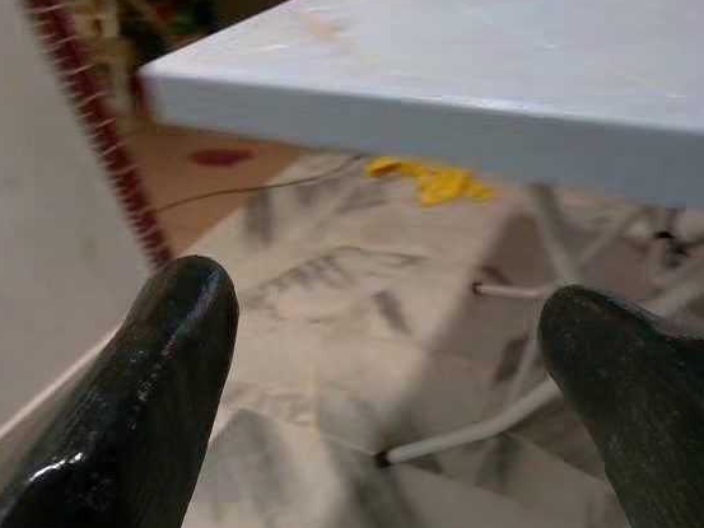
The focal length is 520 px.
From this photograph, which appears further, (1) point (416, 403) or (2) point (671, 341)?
(1) point (416, 403)

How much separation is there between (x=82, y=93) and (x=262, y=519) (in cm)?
81.0

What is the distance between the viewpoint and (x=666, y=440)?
67mm

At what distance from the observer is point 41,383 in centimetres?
100.0

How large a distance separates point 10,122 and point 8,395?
483mm

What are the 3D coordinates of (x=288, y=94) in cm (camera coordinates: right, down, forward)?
(-4.2, -11.1, 34.5)

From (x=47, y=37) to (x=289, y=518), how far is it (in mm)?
899

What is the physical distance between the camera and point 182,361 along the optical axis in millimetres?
73

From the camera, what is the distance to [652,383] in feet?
0.230

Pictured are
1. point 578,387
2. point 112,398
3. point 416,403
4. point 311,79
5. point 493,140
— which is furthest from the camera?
point 416,403

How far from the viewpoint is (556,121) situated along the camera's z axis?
10.27 inches

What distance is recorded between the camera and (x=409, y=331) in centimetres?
111.9

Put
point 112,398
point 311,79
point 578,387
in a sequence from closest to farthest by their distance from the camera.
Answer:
point 112,398 < point 578,387 < point 311,79

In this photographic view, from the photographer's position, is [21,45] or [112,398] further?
[21,45]

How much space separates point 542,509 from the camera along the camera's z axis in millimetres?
809

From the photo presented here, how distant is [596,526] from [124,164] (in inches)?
41.77

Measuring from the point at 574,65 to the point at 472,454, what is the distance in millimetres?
730

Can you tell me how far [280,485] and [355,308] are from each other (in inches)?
17.38

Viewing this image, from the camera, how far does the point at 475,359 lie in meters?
1.030

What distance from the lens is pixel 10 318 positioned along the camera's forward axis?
924mm

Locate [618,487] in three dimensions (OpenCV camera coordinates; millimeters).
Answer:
(42, 36, 80)

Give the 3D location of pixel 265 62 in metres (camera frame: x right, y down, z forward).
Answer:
(-0.063, -0.146, 0.382)
